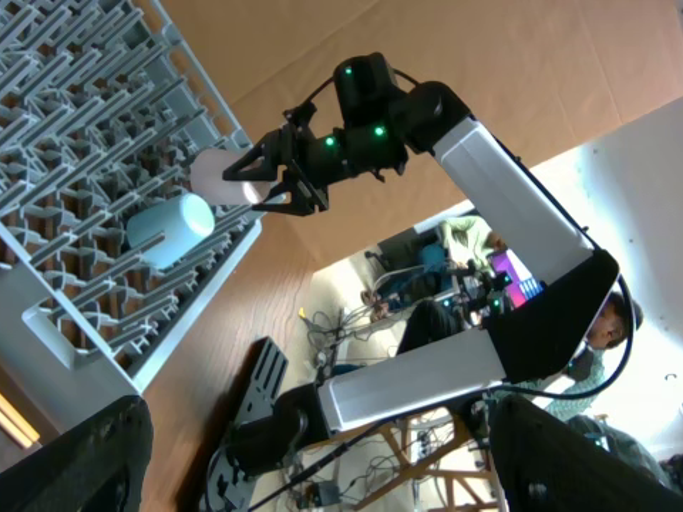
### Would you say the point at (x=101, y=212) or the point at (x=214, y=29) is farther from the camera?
the point at (x=214, y=29)

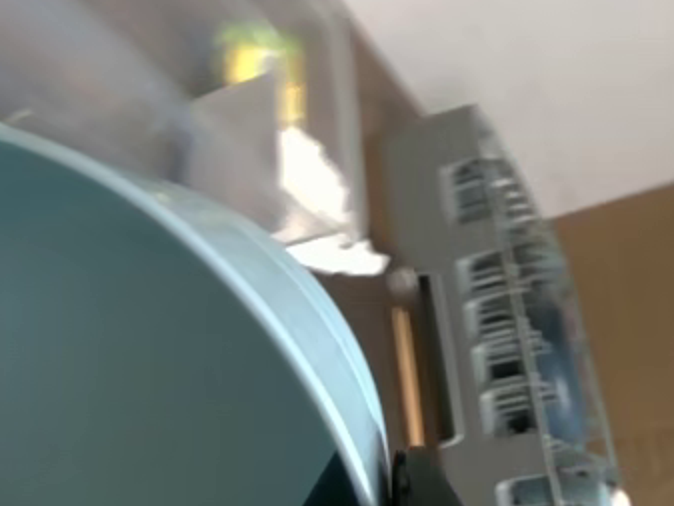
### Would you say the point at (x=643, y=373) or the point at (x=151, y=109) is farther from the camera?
the point at (x=643, y=373)

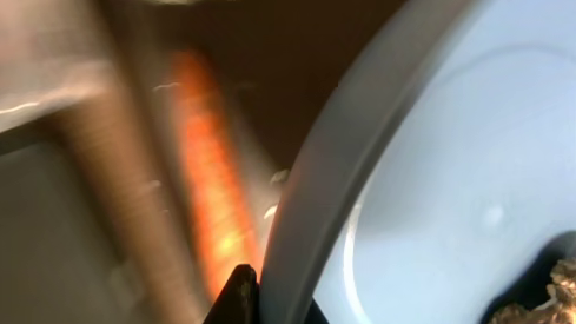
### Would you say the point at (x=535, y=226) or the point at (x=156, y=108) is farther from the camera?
the point at (x=156, y=108)

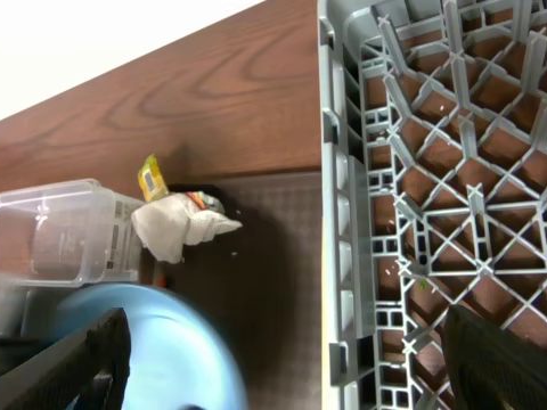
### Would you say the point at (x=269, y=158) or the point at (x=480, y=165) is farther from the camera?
the point at (x=269, y=158)

